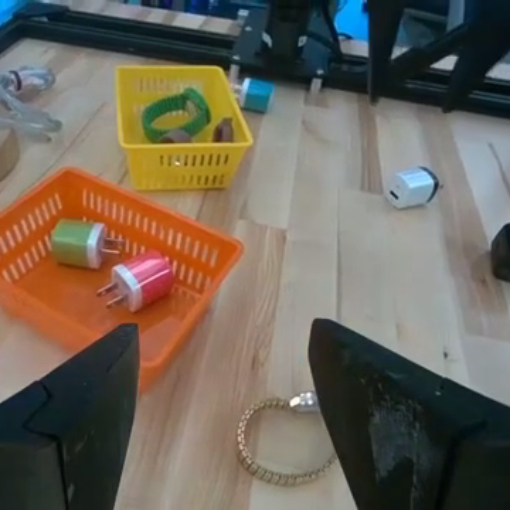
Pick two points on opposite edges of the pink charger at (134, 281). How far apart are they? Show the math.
True span ≈ 3.3 cm
Endpoints: (124, 262), (147, 304)
Span in the image = sqrt((147 - 124)^2 + (304 - 262)^2) = 48 px
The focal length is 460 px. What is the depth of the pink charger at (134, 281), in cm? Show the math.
Depth = focal length * true span / span in the image = 460 * 3.3 / 48 = 31.6 cm
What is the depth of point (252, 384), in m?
0.295
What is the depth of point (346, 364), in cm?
8.7
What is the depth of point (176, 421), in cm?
27.5
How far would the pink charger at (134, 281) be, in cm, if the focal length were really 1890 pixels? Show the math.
Depth = focal length * true span / span in the image = 1890 * 3.3 / 48 = 129.9 cm
